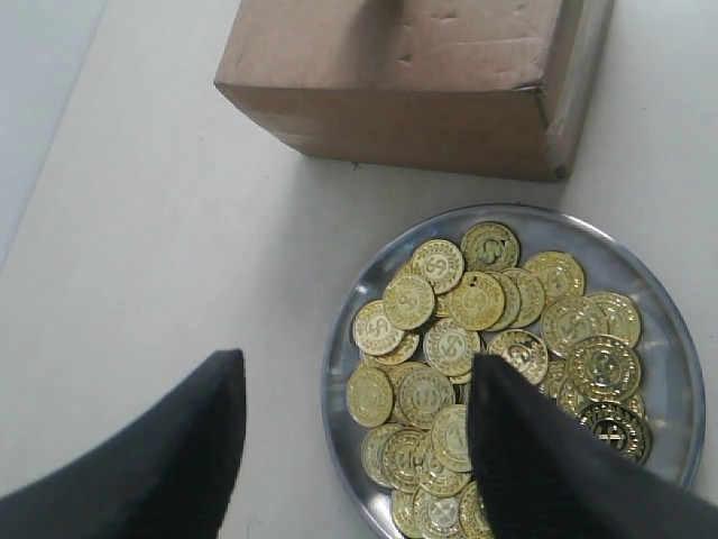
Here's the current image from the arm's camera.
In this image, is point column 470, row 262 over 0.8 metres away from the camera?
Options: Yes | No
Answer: No
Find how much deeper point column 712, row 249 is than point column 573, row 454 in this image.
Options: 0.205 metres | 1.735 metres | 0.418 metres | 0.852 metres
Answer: 0.205 metres
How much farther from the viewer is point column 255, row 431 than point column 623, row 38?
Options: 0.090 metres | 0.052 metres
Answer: 0.052 metres
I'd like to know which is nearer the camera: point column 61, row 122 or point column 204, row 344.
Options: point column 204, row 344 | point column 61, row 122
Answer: point column 204, row 344
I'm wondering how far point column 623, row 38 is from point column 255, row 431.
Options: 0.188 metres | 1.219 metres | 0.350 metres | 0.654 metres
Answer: 0.350 metres
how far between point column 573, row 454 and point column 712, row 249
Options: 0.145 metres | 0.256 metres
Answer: 0.256 metres
